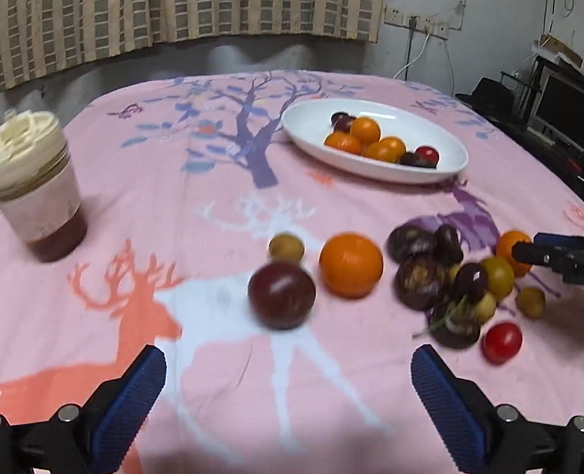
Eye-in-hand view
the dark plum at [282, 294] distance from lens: 6.9 in.
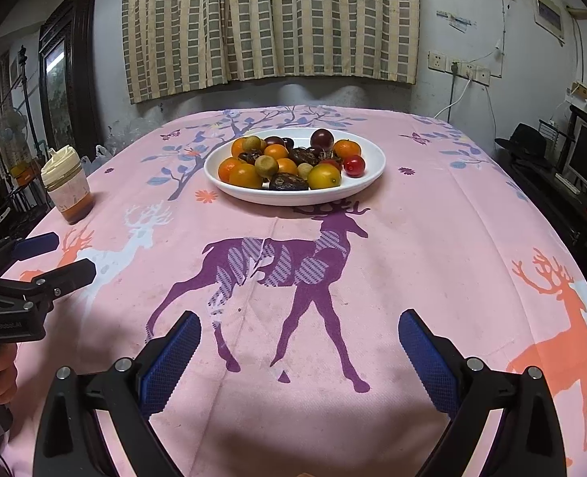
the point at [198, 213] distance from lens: 11.2 in.
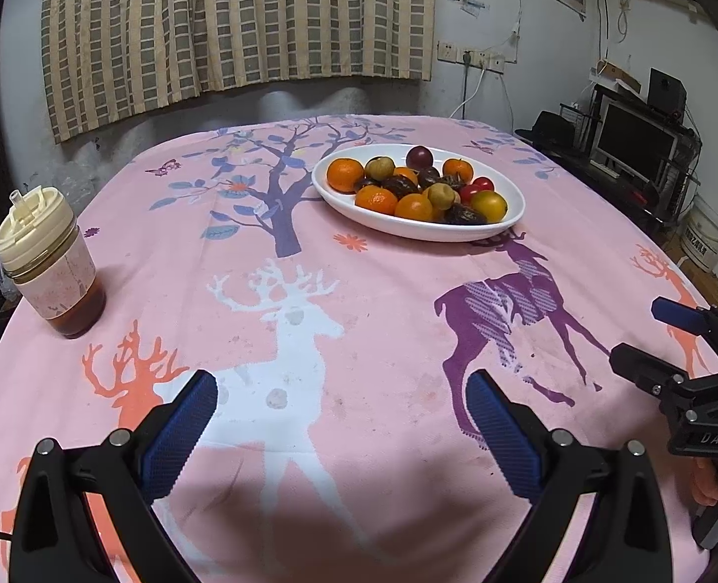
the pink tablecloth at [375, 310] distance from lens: 8.8 in.
